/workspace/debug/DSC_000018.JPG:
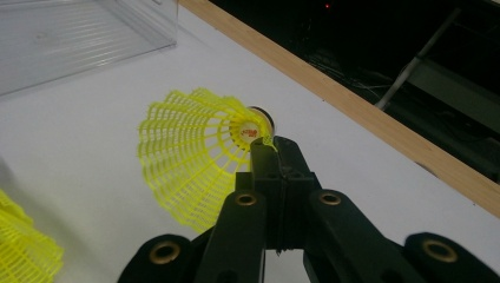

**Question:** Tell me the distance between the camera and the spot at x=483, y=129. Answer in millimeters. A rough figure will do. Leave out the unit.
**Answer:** 1538

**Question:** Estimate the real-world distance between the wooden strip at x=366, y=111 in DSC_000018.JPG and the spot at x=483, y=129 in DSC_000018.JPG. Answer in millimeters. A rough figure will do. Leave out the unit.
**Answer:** 1704

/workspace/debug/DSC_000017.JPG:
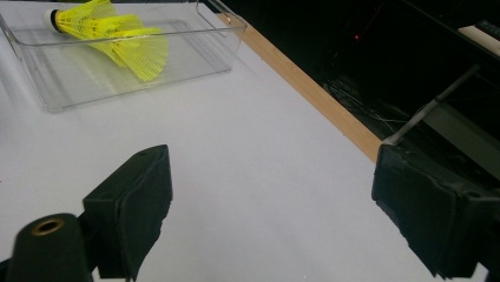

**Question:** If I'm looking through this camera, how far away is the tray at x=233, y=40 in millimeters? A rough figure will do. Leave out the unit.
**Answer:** 355

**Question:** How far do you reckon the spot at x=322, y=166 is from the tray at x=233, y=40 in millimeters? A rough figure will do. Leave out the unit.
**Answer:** 212

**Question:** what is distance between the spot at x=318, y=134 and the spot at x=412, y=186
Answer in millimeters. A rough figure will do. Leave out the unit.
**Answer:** 311

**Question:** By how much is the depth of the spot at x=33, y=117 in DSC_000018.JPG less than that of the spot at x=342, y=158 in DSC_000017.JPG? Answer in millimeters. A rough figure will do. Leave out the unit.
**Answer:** 149

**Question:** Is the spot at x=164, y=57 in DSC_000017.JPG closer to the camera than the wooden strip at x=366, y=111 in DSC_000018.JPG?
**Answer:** yes

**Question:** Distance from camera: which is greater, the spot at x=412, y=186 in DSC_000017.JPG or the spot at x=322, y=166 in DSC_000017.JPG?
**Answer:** spot at x=322, y=166 in DSC_000017.JPG

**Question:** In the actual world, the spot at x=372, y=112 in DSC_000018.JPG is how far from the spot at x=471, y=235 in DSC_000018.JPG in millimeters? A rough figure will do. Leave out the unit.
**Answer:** 190

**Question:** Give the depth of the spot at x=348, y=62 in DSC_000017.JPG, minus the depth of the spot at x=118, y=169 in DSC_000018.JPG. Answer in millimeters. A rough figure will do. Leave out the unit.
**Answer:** 1767

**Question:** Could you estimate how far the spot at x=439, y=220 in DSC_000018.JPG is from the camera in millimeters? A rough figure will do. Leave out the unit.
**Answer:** 248

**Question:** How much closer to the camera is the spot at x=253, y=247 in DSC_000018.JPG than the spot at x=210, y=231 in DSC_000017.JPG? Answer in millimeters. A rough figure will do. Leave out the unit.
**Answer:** 181

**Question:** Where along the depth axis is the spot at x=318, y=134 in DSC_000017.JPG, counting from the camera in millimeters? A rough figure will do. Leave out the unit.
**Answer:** 382

